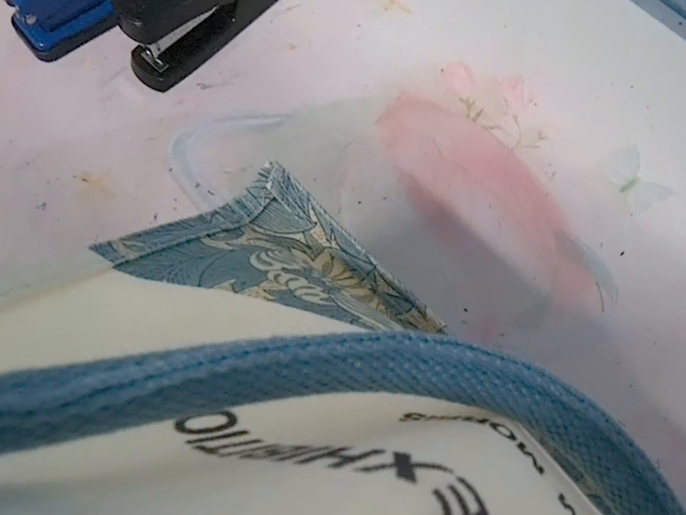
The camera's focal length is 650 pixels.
### i need the depth for the surface at (404,11)
0.478 meters

### How far away from the viewer does the surface at (432,86) sit?
0.449 meters

### At what distance from the camera does the surface at (275,38) appear?
0.469 meters

### Is distance camera to the surface at (534,96) smaller than 0.85 meters?
Yes

